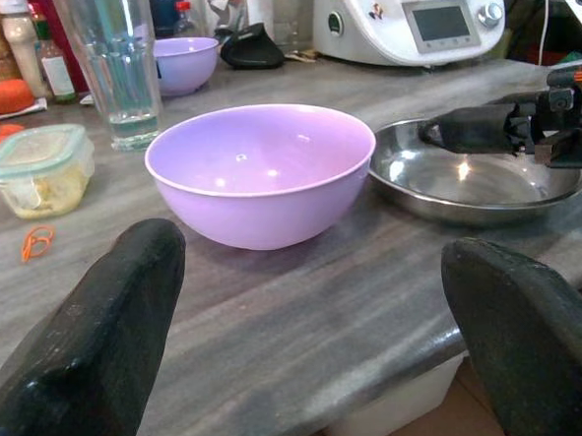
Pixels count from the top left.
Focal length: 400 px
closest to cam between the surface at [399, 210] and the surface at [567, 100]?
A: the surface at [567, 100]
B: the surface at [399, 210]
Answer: A
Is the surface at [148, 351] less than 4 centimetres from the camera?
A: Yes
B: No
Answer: B
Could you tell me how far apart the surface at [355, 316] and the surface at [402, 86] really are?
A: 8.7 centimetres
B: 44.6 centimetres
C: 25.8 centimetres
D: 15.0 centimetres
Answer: B
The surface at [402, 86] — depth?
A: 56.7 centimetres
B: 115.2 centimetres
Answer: A
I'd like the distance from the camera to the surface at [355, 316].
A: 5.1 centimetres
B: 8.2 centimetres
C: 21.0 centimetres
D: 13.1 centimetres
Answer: C
